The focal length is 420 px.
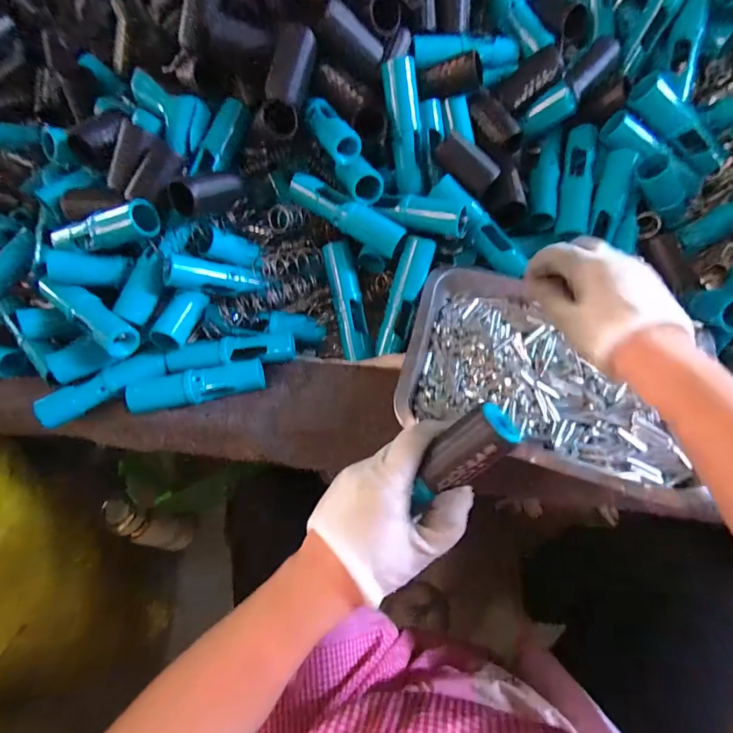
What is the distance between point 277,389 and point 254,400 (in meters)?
0.024

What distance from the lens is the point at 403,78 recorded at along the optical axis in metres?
0.381

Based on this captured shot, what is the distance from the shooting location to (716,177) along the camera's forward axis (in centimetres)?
44.8

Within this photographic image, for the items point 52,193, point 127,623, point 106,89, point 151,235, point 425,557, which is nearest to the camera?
point 425,557

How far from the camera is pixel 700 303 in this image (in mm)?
372

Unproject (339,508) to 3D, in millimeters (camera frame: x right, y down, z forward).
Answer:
(-17, 90, 262)

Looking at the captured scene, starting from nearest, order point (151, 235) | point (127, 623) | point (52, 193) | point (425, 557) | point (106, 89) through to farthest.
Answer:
1. point (425, 557)
2. point (151, 235)
3. point (52, 193)
4. point (106, 89)
5. point (127, 623)

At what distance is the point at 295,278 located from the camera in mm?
415

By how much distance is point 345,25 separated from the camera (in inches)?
14.56

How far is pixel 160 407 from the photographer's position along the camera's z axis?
1.271ft

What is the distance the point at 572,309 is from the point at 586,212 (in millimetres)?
172

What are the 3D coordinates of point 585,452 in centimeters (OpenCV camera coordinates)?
(17.6, 6.9, 33.4)

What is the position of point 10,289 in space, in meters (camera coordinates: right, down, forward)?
(-0.383, -0.083, 0.447)

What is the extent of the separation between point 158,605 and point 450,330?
2.681 ft

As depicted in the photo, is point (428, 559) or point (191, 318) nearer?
point (428, 559)

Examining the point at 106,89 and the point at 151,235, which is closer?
the point at 151,235

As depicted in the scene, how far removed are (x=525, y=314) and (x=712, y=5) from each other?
37.4cm

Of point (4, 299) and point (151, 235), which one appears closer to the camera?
point (151, 235)

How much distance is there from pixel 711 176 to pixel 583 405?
31.4 centimetres

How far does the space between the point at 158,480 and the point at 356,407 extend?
573mm

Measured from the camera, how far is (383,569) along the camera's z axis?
24.9 centimetres

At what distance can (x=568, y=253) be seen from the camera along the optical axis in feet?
1.005

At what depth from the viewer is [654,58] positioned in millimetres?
428
